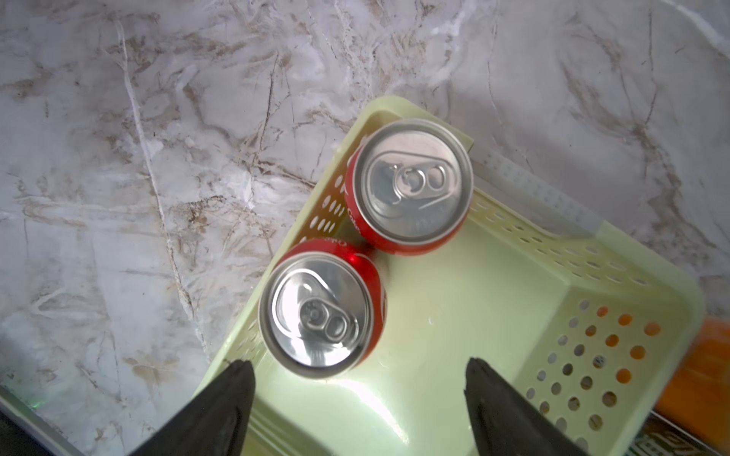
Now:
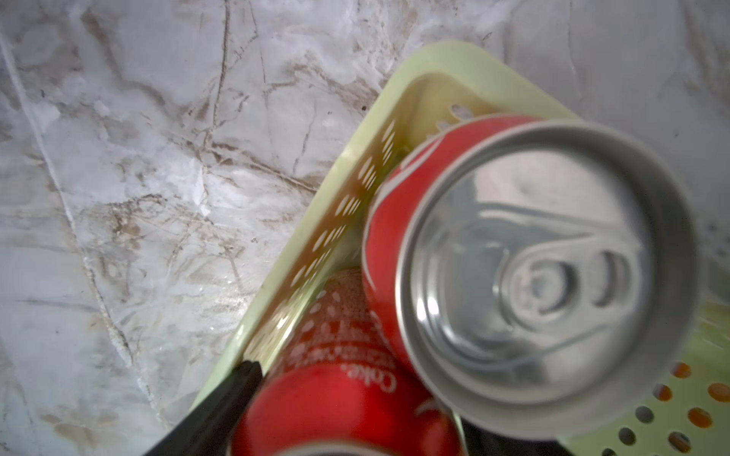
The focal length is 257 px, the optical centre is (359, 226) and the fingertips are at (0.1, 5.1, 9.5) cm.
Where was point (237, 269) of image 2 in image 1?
[270, 246]
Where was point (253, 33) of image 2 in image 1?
[287, 93]
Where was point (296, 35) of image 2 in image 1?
[314, 93]
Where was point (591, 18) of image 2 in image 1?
[503, 75]
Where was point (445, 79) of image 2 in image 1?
[388, 113]
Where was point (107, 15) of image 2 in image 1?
[198, 87]
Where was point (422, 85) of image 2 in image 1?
[378, 117]
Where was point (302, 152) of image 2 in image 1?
[317, 165]
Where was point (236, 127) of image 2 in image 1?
[274, 150]
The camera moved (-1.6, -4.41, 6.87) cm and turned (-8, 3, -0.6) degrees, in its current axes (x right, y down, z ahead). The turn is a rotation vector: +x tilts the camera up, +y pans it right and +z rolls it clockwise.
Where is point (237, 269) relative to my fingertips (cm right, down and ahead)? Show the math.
In image 1: (270, 246)
Lens distortion: small
Without the rotation = (270, 246) rotated by (8, -3, 0.6) degrees = (255, 209)
Shift in y = 209 - 269 = -60 px
Pixels from centre = 209 - 226 = -17 px
Depth = (focal length · move down - pixels from centre · move ahead) / shift = (257 · (-4.41) - (-17) · 6.87) / (-60) = (-1133.37 - (-116.79)) / (-60) = -1016.58 / (-60) = 16.9 cm
Right of the camera ≈ -8.0 cm
Down from the camera ≈ 2.6 cm
Offset = (right, down, depth) - fingertips = (-8.0, 2.6, 16.9) - (0.1, 5.1, 9.5) = (-8.1, -2.5, 7.4) cm
If I closed now, would that point be between the fingertips? no
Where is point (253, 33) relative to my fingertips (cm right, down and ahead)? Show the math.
In image 1: (287, 93)
Lens distortion: small
Without the rotation = (287, 93) rotated by (8, -3, 0.6) degrees = (267, 40)
Shift in x = 267 - 253 = 14 px
Pixels from centre = 267 - 359 = -92 px
Depth = (focal length · move right - pixels from centre · move ahead) / shift = (257 · (-1.6) - (-92) · 6.87) / 14 = (-411.2 - (-632.04)) / 14 = 220.84 / 14 = 15.8 cm
Right of the camera ≈ -6.6 cm
Down from the camera ≈ -11.1 cm
Offset = (right, down, depth) - fingertips = (-6.6, -11.1, 15.8) - (0.1, 5.1, 9.5) = (-6.7, -16.2, 6.3) cm
If I closed now, would that point be between the fingertips? no
